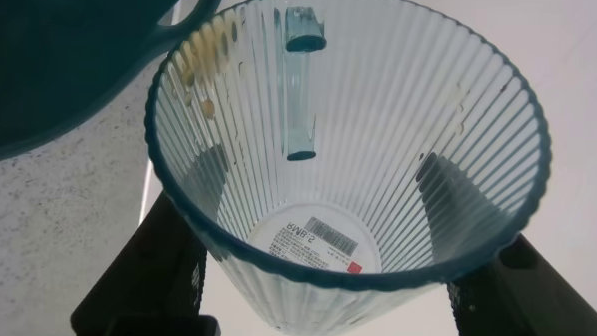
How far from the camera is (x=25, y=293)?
0.282 m

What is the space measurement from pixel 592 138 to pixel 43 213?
0.461 meters

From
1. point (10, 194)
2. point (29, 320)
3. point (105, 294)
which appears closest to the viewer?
point (105, 294)

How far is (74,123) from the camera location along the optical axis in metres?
0.114

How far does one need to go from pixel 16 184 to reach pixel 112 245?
0.200 metres

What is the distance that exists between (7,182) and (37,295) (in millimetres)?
163

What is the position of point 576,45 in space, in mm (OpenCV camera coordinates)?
(220, -97, 261)

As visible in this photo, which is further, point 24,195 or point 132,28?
point 24,195

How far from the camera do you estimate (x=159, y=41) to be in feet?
0.436

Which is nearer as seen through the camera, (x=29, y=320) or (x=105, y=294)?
(x=105, y=294)

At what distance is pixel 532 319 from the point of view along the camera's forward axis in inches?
2.67

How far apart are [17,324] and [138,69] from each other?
0.325m

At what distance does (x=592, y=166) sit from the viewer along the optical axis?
0.292 m

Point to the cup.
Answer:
[350, 183]

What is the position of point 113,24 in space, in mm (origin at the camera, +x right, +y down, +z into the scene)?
(-71, -55, 124)

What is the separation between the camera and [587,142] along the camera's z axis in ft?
0.936

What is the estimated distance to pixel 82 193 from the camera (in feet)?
0.914

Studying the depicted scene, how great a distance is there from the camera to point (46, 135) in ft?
0.349
